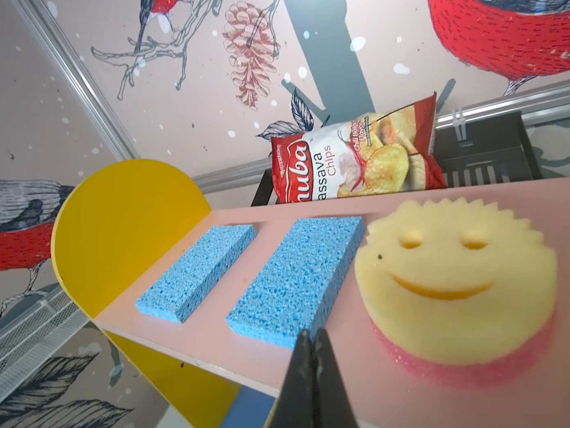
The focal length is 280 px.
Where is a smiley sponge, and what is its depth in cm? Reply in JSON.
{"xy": [452, 274], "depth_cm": 14.3}
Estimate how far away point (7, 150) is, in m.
0.542
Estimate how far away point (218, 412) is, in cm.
43.7
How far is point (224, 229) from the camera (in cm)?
35.5
